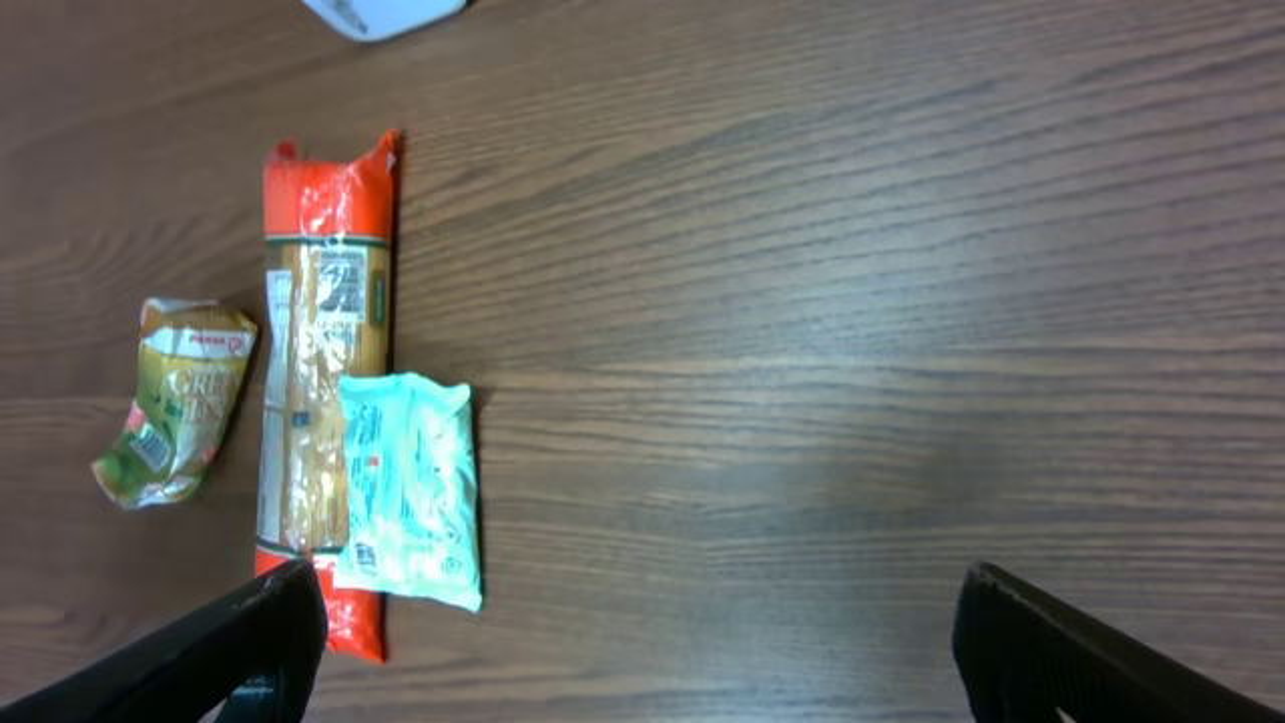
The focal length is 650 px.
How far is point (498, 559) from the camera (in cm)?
37.3
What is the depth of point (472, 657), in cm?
37.7
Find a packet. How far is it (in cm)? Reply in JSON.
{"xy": [197, 334], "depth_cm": 39.9}
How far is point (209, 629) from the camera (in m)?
0.071
